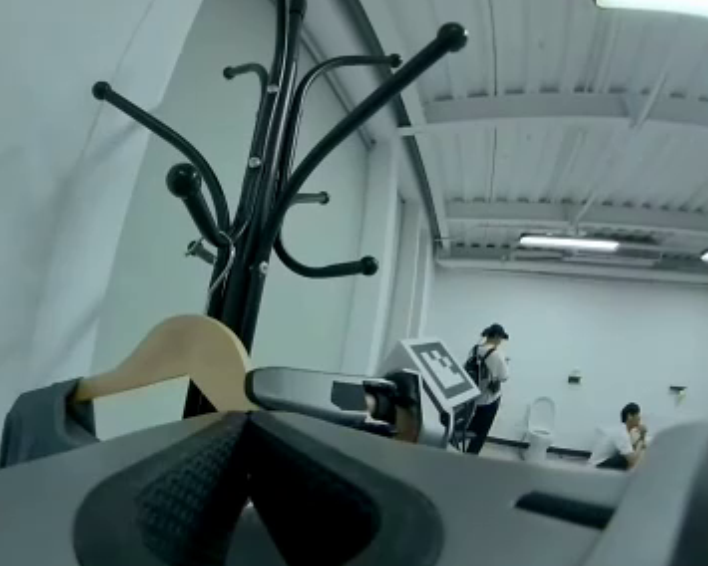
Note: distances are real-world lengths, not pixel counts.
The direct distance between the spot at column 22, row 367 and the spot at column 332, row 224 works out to 138 centimetres.
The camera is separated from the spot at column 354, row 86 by 150 centimetres.
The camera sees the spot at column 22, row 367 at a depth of 22 centimetres.
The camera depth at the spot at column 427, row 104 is 201 centimetres.
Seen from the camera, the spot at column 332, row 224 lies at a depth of 150 centimetres.
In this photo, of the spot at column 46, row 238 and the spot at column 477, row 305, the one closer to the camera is the spot at column 46, row 238.
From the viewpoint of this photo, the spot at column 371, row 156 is 203 centimetres away.
